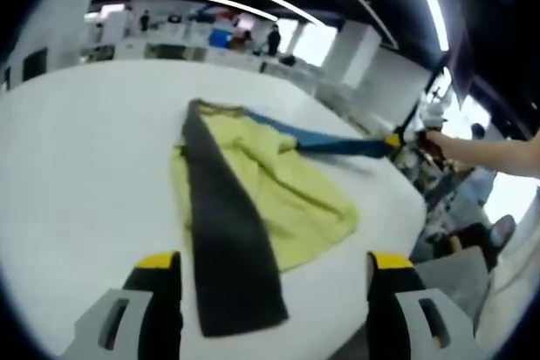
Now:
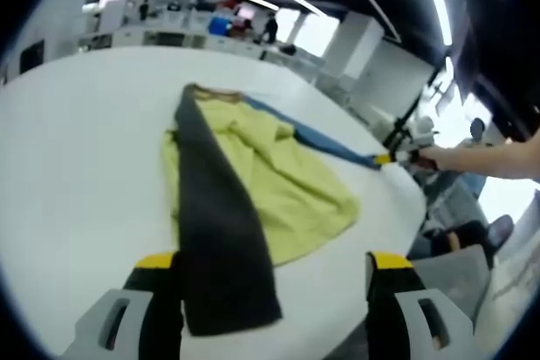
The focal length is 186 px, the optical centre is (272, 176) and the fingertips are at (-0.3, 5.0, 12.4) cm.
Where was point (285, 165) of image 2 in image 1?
[288, 177]
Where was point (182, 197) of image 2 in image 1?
[194, 209]
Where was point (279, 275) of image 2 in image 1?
[285, 280]
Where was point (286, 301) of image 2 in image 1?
[292, 304]
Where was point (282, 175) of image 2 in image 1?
[285, 187]
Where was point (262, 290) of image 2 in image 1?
[269, 294]
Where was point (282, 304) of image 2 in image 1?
[288, 307]
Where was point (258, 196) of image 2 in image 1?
[264, 207]
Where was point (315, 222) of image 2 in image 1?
[317, 231]
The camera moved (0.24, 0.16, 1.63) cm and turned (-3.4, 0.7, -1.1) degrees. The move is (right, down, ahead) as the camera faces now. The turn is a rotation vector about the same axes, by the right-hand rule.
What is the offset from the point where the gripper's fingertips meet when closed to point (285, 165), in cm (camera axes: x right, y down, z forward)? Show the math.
Match in image 1: (288, 177)
Lens distortion: small
With the camera's turn undone = (288, 177) rotated by (3.4, -0.7, 1.1) degrees = (286, 166)
Disparity in x = 286 − 285 = 1 px, too small to triangulate
Estimated depth ≈ 28.8 cm
Right of the camera = (x − centre x) × depth ÷ focal length = (285 − 272) × 28.8 ÷ 186 = 2.0 cm
Down from the camera = (y − centre y) × depth ÷ focal length = (165 − 176) × 28.8 ÷ 186 = -1.7 cm
Offset = (right, down, depth) − fingertips = (2.0, -1.7, 28.8) − (-0.3, 5.0, 12.4) = (2.3, -6.7, 16.4) cm
Between the fingers? no
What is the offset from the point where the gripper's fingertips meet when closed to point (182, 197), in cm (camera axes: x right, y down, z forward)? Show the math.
Match in image 1: (194, 209)
Lens distortion: small
With the camera's turn undone = (194, 209) rotated by (3.4, -0.7, 1.1) degrees = (191, 196)
Disparity in x = 191 − 182 = 9 px, too small to triangulate
Estimated depth ≈ 16.1 cm
Right of the camera ≈ -8.5 cm
Down from the camera ≈ 2.0 cm
Offset = (right, down, depth) − fingertips = (-8.5, 2.0, 16.1) − (-0.3, 5.0, 12.4) = (-8.2, -3.0, 3.7) cm
Between the fingers? no
